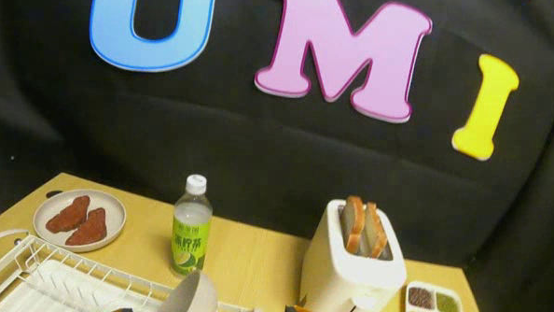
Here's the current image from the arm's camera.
distance camera to the wooden desk at column 254, row 272 - 51 cm
estimated 3D distance, the bottle at column 190, row 226 to the toaster at column 348, row 272 - 23 cm
the toaster at column 348, row 272 camera distance - 36 cm
